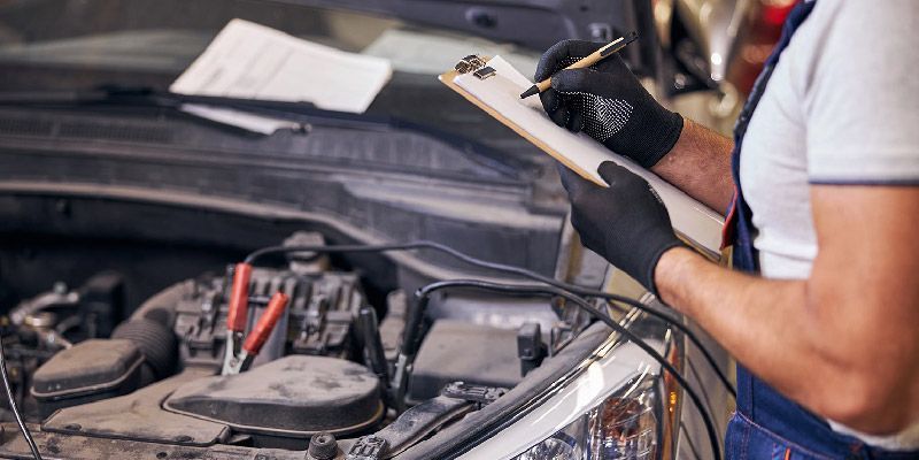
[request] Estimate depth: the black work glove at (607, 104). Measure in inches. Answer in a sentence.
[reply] The black work glove at (607, 104) sits 72.7 inches from the camera.
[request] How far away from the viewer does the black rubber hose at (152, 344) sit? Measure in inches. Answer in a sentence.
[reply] In camera coordinates, the black rubber hose at (152, 344) has a depth of 85.2 inches.
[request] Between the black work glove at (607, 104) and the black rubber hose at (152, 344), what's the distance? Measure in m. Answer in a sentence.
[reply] From the black work glove at (607, 104) to the black rubber hose at (152, 344) it is 0.739 metres.
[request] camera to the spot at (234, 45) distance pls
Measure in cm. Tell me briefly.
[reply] The depth of the spot at (234, 45) is 271.8 centimetres.
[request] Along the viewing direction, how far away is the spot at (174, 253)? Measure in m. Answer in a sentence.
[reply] The distance from the camera to the spot at (174, 253) is 2.531 metres.
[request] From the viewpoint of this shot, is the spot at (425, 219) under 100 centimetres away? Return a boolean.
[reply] False
